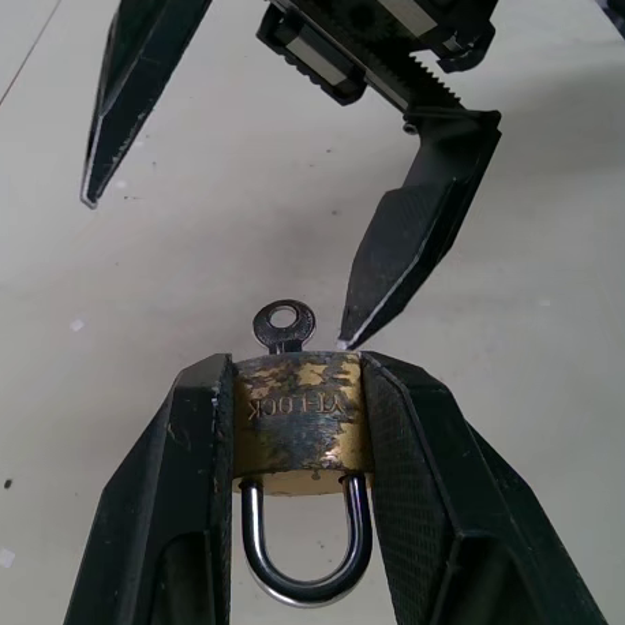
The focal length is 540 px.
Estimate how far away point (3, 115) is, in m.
0.325
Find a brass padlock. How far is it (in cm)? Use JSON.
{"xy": [298, 427], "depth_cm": 8.8}
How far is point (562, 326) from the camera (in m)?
0.194
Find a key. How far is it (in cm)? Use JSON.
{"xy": [284, 328], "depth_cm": 10.6}
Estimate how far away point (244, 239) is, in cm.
23.9
